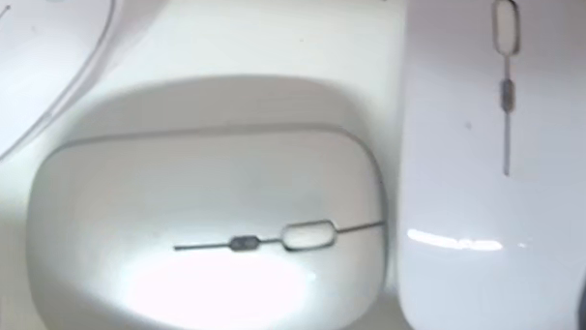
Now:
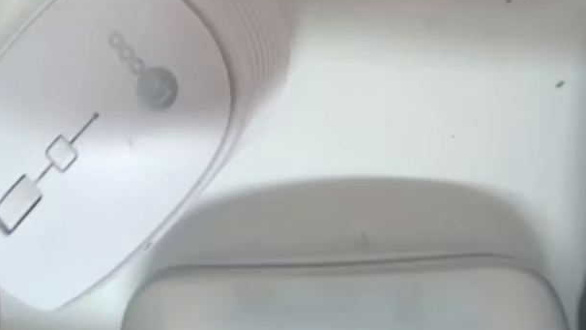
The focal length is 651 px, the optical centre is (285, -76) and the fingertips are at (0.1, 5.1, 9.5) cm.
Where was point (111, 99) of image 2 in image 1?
out of view
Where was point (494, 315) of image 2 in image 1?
[318, 168]
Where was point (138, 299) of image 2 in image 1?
[44, 166]
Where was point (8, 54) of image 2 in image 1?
out of view
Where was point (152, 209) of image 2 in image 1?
[52, 85]
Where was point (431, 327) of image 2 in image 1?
[267, 176]
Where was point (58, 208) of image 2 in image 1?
out of view
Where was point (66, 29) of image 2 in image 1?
out of view
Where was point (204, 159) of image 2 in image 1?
[91, 41]
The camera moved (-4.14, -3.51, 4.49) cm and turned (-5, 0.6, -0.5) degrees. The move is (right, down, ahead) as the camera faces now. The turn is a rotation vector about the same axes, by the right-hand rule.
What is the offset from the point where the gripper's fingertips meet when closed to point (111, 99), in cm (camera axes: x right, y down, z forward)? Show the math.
In image 1: out of view, so can't triangulate
Depth by eye ≈ 15.2 cm
Right of the camera ≈ -4.1 cm
Down from the camera ≈ 3.8 cm
From the fingertips = (right, down, depth) − fingertips = (-4.1, 3.8, 15.2) − (0.1, 5.1, 9.5) = (-4.2, -1.3, 5.7) cm
Is that point where the fingertips would close? no
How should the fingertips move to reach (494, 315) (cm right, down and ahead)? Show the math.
In image 1: (318, 168)
Lens distortion: small
Without the rotation = (318, 168) rotated by (5, -0.6, 0.5) degrees = (309, 105)
Shift in y = 105 − 315 = -210 px
Pixels from centre = 105 − (-76) = 181 px
Depth = (focal length × move down − pixels from centre × move ahead) / shift = (651 × (-3.51) − 181 × 4.49) / (-210) = (-2285.01 − 812.69) / (-210) = -3097.7 / (-210) = 14.8 cm
Right of the camera ≈ 4.8 cm
Down from the camera ≈ 8.3 cm
From the fingertips = (right, down, depth) − fingertips = (4.8, 8.3, 14.8) − (0.1, 5.1, 9.5) = (4.7, 3.2, 5.3) cm
Is that point where the fingertips would close? no
